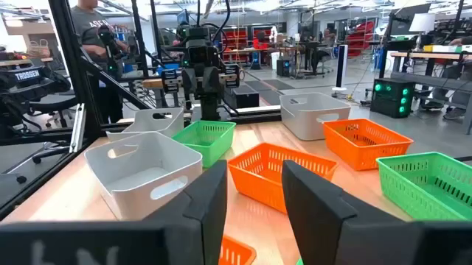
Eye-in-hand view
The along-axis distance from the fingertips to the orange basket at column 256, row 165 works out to 32 centimeters.
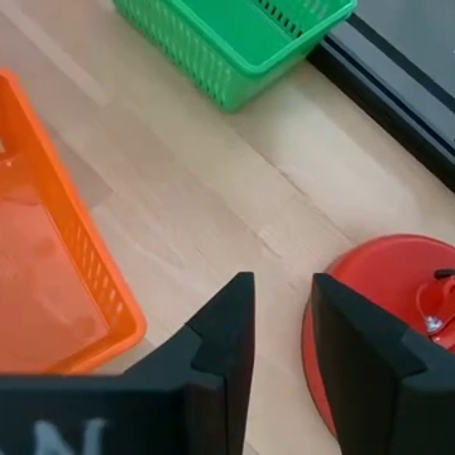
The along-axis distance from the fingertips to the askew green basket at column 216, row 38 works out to 17 centimeters.
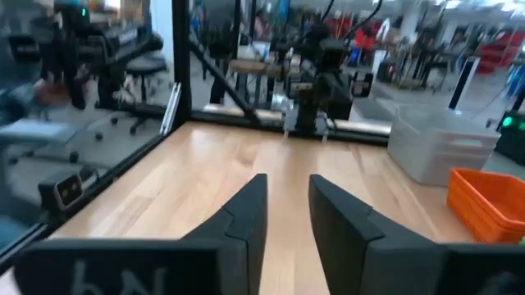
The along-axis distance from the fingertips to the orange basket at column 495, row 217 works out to 23 centimeters.
